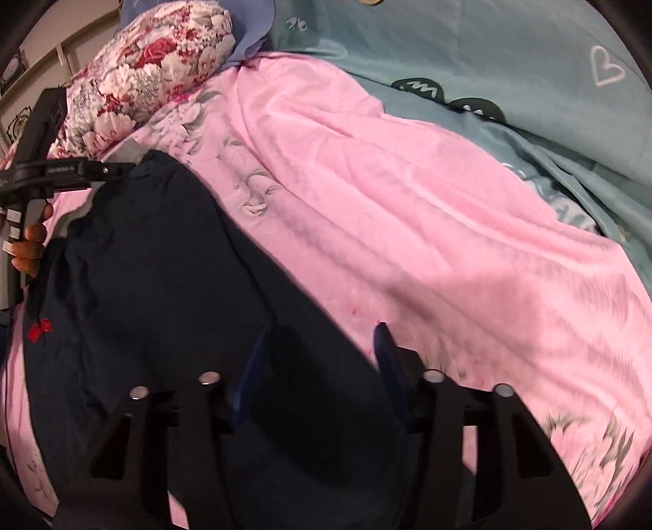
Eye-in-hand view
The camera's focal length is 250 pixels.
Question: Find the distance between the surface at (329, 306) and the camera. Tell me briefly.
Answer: From the viewpoint of this photo, the surface at (329, 306) is 0.138 meters away.

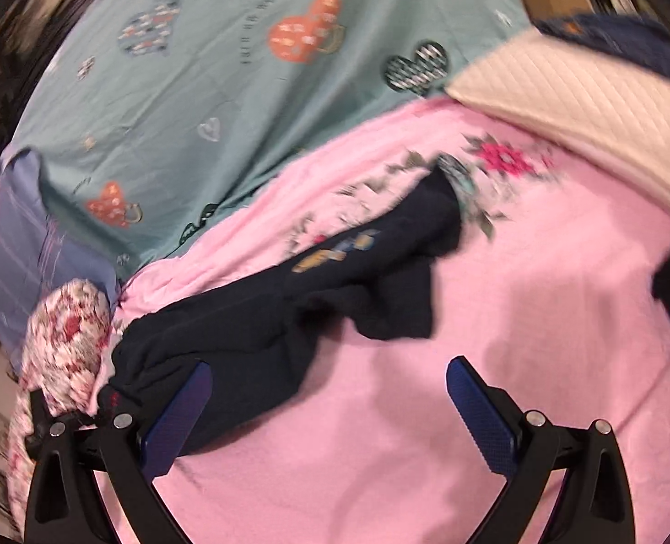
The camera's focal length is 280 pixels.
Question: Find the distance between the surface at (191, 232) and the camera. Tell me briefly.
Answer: From the viewpoint of this photo, the surface at (191, 232) is 0.564 meters away.

